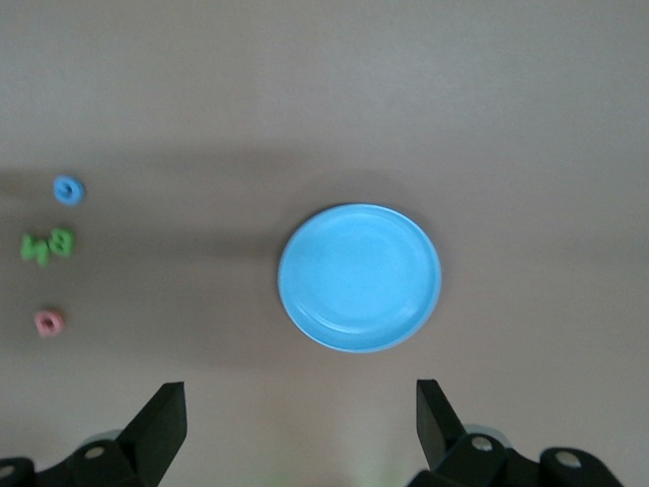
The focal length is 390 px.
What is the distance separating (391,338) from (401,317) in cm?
3.0

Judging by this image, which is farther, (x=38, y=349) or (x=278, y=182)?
(x=38, y=349)

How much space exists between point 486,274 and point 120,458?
482 mm

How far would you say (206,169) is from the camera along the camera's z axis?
1.532 ft

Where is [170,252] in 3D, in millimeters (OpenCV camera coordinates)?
(-199, 9, 499)

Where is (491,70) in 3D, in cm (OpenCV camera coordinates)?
(18.2, -19.3, 43.1)

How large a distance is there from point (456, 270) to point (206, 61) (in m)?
0.389

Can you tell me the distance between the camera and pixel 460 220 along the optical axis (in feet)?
1.591

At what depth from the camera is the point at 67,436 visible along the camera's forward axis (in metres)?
0.592

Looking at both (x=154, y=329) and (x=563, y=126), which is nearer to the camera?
(x=563, y=126)

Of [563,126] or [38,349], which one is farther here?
[38,349]

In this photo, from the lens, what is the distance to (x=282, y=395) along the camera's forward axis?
566mm

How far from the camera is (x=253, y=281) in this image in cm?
51.1

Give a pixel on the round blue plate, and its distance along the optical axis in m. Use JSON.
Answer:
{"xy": [360, 277], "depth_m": 0.505}

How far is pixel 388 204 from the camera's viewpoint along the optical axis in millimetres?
479

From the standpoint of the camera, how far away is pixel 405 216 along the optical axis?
458 mm

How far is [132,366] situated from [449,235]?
472 millimetres

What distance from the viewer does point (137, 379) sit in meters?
0.560
